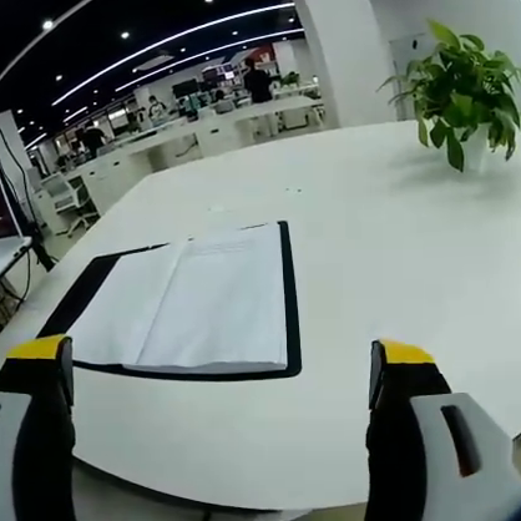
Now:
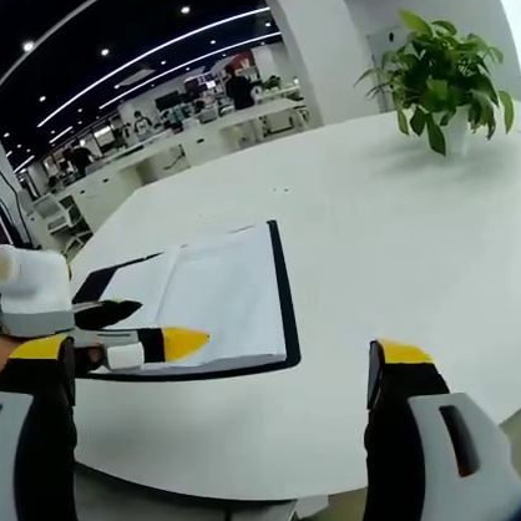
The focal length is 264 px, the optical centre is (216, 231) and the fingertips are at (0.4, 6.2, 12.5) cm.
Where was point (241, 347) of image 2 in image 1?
[242, 352]
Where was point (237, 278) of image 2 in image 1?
[242, 278]
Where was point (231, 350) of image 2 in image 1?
[231, 354]
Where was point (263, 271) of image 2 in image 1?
[270, 272]
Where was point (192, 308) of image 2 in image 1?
[195, 306]
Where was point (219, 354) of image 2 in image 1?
[220, 357]
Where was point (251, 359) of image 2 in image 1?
[251, 365]
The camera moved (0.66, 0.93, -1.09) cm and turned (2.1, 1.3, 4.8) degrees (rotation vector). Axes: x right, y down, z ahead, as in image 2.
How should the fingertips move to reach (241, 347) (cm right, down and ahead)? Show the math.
In image 1: (242, 352)
Lens distortion: too large to triangulate
Estimated depth ≈ 27.6 cm
Right of the camera ≈ 2.8 cm
Down from the camera ≈ 13.1 cm
Offset = (right, down, depth) - fingertips = (2.8, 13.1, 27.6) - (0.4, 6.2, 12.5) = (2.4, 6.9, 15.1) cm
Between the fingers? no
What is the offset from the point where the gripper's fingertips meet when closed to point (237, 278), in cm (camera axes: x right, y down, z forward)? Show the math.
In image 1: (242, 278)
Lens distortion: small
With the camera's turn undone = (242, 278) rotated by (-2.1, -1.3, -4.8) degrees = (240, 286)
Parallax in y = 286 - 278 = 8 px, too small to triangulate
Estimated depth ≈ 39.1 cm
Right of the camera ≈ 3.2 cm
Down from the camera ≈ 7.1 cm
Offset = (right, down, depth) - fingertips = (3.2, 7.1, 39.1) - (0.4, 6.2, 12.5) = (2.8, 0.9, 26.6) cm
Between the fingers? no
